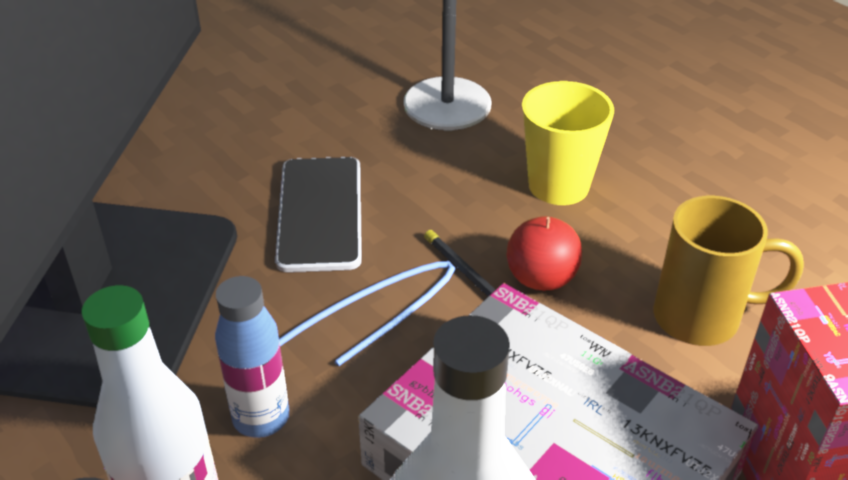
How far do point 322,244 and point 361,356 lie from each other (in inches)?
5.06

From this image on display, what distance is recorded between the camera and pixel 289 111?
102.7 cm

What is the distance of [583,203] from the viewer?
91.7cm

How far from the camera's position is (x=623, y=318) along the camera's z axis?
0.808 metres

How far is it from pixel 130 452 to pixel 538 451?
10.15 inches

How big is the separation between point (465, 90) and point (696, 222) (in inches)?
13.44

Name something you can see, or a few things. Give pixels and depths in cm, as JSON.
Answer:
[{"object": "box", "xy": [572, 408], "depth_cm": 66.8}, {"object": "cup", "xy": [560, 151], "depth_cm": 86.4}]

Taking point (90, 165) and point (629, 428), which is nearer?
point (629, 428)

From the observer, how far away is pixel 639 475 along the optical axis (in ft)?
2.060

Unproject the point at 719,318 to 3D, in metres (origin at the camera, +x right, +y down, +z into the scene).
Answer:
(0.229, 0.061, 0.765)

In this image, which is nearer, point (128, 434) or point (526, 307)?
point (128, 434)

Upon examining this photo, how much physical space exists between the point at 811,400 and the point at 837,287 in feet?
0.270

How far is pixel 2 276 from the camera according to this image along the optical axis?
649 millimetres

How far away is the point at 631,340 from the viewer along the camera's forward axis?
2.594ft

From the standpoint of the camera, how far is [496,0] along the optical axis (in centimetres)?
120.2

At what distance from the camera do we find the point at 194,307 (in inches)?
31.64

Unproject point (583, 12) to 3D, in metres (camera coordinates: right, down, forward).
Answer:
(0.191, -0.272, 1.180)

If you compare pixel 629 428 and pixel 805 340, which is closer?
pixel 805 340
